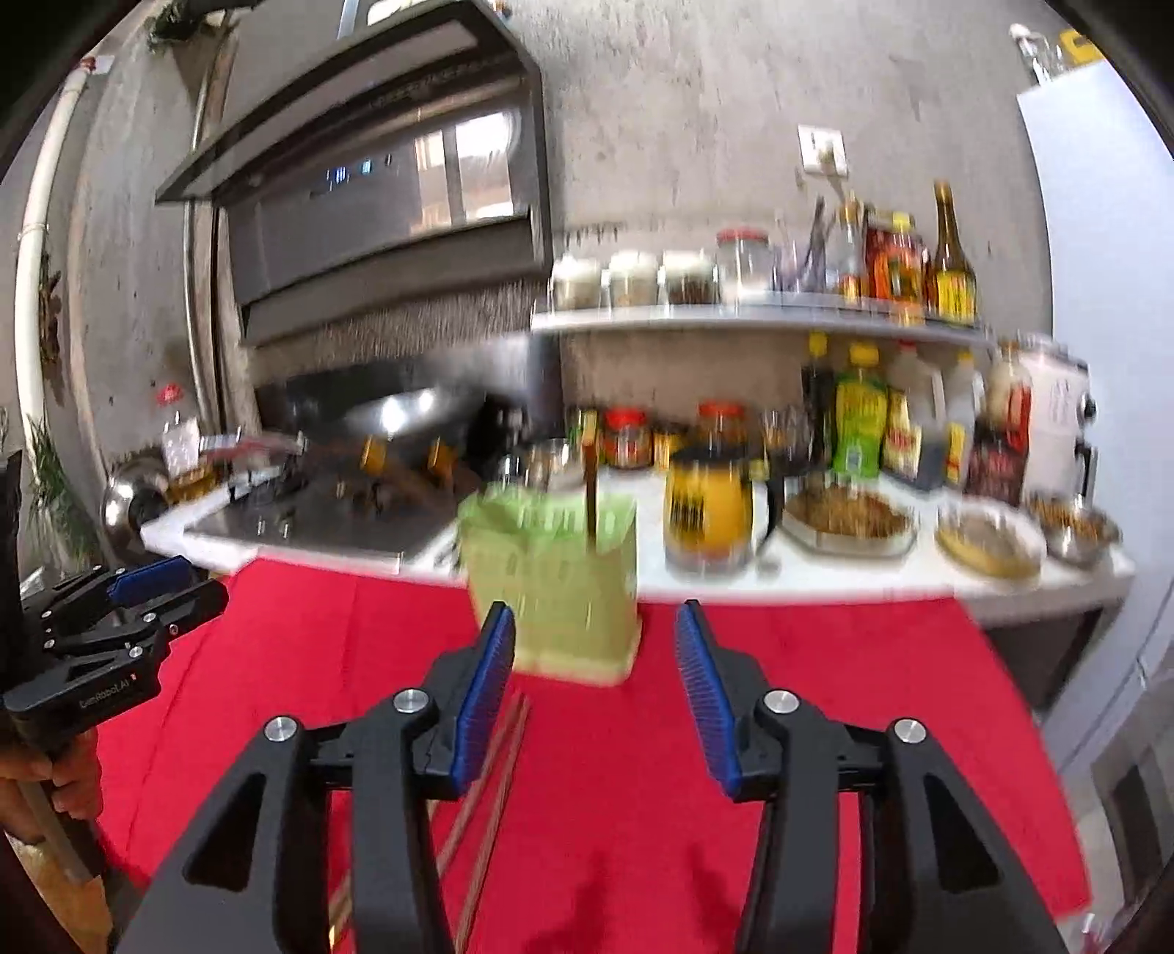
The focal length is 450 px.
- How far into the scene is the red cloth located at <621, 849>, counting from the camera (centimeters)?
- I'd say 21.8 centimeters.
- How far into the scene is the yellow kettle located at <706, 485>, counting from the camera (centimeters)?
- I'd say 45.1 centimeters.
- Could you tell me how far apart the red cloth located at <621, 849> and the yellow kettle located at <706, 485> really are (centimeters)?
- Roughly 34.3 centimeters.
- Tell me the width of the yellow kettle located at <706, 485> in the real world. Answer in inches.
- It measures about 3.8 inches.
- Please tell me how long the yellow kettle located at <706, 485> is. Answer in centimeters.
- Around 14.0 centimeters, longest side.
